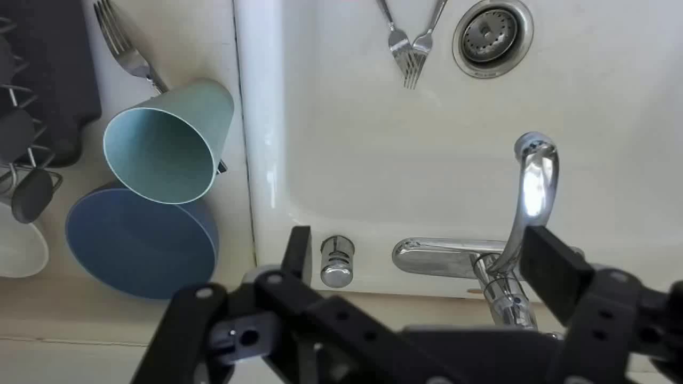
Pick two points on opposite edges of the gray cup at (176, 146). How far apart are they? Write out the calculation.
Real span: about 10.5 cm
Edge pixels: (115, 173), (229, 125)
Apparent span = sqrt((229 - 115)^2 + (173 - 125)^2) = 124 px
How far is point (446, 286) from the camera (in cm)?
55.5
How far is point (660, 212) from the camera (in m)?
0.619
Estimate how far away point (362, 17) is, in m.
0.542
